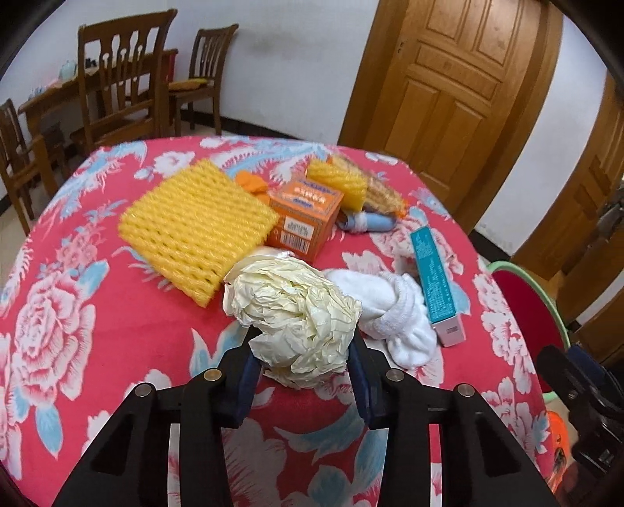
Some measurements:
pixel (289, 156)–pixel (424, 239) distance (millimeters) ... 223
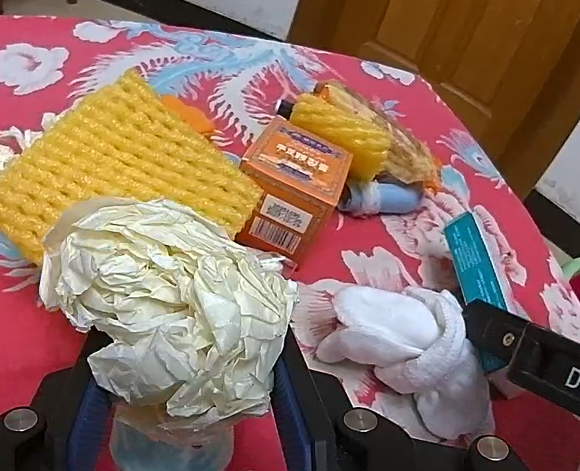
pixel (409, 66)–pixel (109, 203) distance (millimeters) ... 1621
